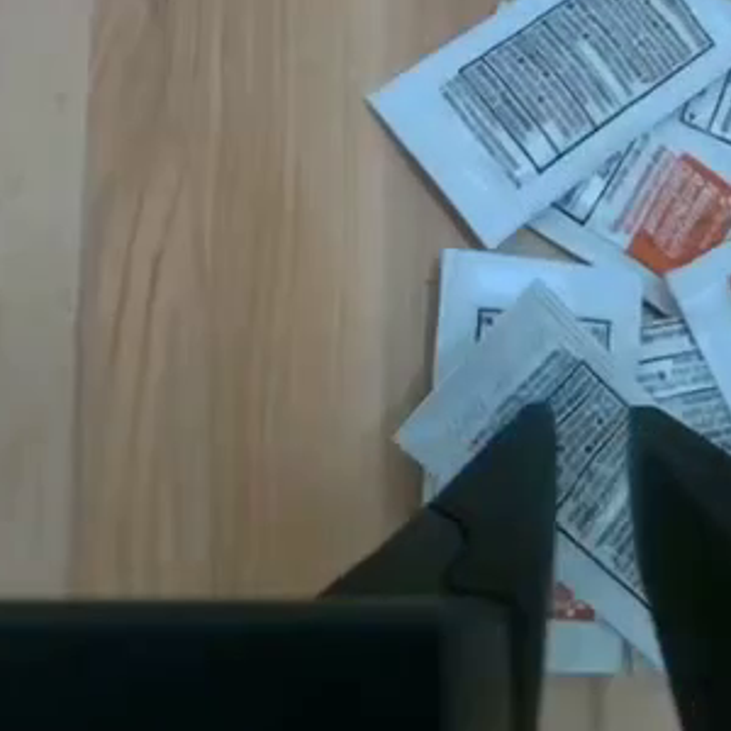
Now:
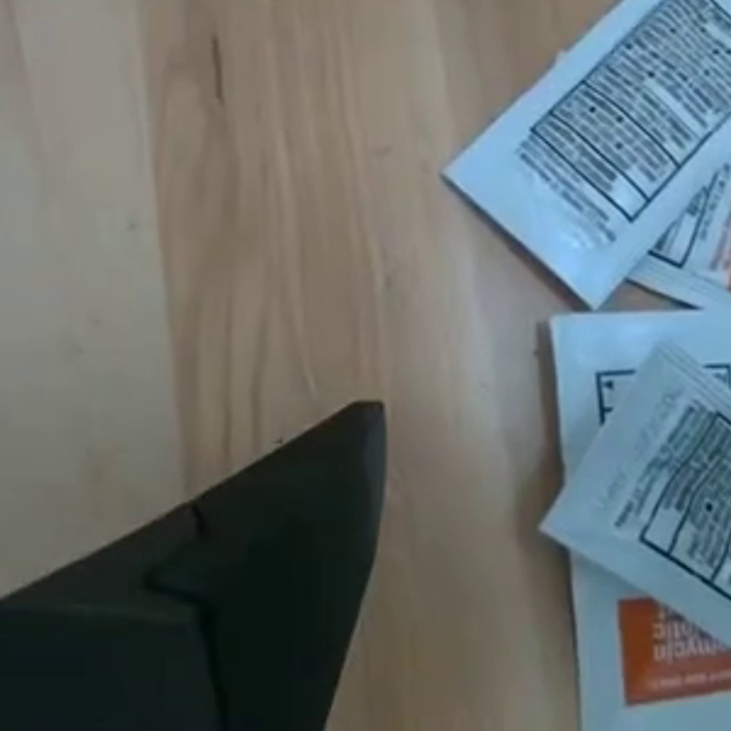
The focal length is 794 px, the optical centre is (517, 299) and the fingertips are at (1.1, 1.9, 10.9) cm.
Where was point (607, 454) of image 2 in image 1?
[468, 382]
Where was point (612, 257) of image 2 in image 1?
[515, 203]
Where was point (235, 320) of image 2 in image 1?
[146, 201]
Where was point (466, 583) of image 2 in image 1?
[322, 476]
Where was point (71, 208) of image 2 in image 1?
[7, 73]
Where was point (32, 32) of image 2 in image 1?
out of view
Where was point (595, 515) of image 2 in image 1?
[448, 435]
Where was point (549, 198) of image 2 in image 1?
[464, 138]
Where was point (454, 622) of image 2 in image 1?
[305, 509]
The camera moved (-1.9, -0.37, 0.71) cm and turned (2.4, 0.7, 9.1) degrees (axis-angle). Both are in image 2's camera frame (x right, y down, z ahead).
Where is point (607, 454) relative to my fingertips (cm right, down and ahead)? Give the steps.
In image 1: (468, 382)
Lens distortion: small
Corrected for the turn = (468, 382) rotated by (-2.4, -0.7, -9.1) degrees = (474, 423)
Disparity in x = 474 - 607 = -133 px
Pixels from centre = 474 - 517 = -43 px
Depth = (focal length * move right - pixels from centre * move ahead) / disparity = (794 * (-1.9) - (-43) * 0.71) / (-133) = (-1508.6 - (-30.53)) / (-133) = -1478.07 / (-133) = 11.1 cm
Right of the camera = (x - centre x) * depth / focal length = (607 - 517) * 11.1 / 794 = 1.3 cm
Down from the camera = (y - centre y) * depth / focal length = (454 - 299) * 11.1 / 794 = 2.2 cm
From the fingertips = (right, down, depth) - fingertips = (1.3, 2.2, 11.1) - (1.1, 1.9, 10.9) = (0.2, 0.3, 0.2) cm
Would the fingertips close on that exact spot? yes
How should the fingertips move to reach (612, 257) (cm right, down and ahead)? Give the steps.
In image 1: (515, 203)
Lens distortion: small
Corrected for the turn = (515, 203) rotated by (-2.4, -0.7, -9.1) degrees = (493, 239)
Disparity in x = 493 - 612 = -119 px
Pixels from centre = 493 - 517 = -24 px
Depth = (focal length * move right - pixels from centre * move ahead) / disparity = (794 * (-1.9) - (-24) * 0.71) / (-119) = (-1508.6 - (-17.04)) / (-119) = -1491.56 / (-119) = 12.5 cm
Right of the camera = (x - centre x) * depth / focal length = (612 - 517) * 12.5 / 794 = 1.5 cm
Down from the camera = (y - centre y) * depth / focal length = (257 - 299) * 12.5 / 794 = -0.7 cm
From the fingertips = (right, down, depth) - fingertips = (1.5, -0.7, 12.5) - (1.1, 1.9, 10.9) = (0.4, -2.6, 1.6) cm
Would the fingertips close on that exact spot? no
